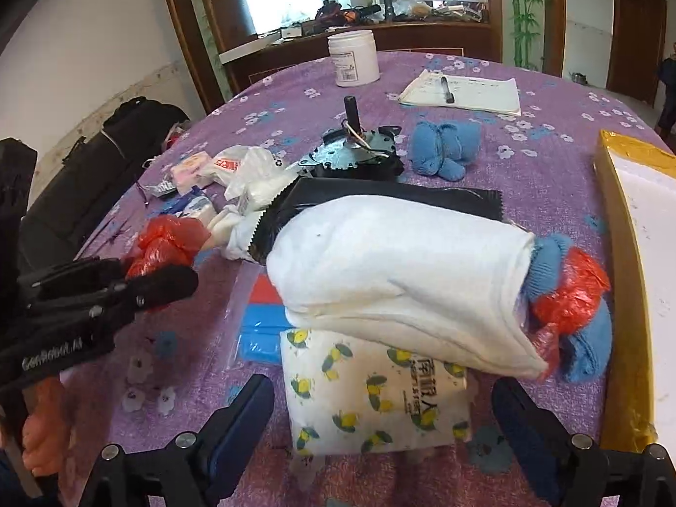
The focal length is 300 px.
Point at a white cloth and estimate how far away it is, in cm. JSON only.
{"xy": [429, 281], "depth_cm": 10.3}
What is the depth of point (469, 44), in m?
0.807
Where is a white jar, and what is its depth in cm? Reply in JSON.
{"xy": [352, 51], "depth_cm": 39.8}
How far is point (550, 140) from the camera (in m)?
0.279
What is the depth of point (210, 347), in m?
0.169
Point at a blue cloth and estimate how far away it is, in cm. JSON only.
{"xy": [442, 148], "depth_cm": 22.1}
